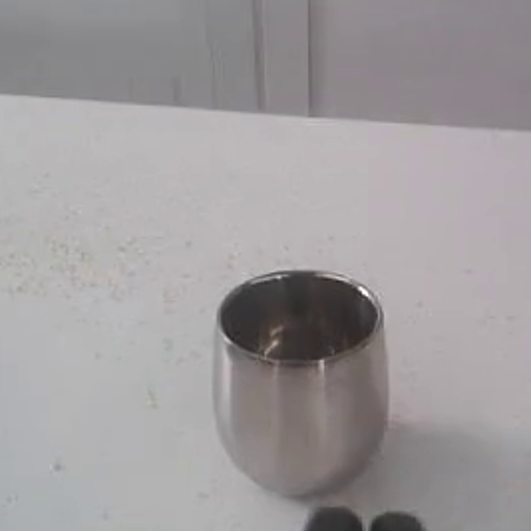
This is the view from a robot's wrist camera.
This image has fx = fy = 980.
The estimated width of the smooth cup is 2.9 in.
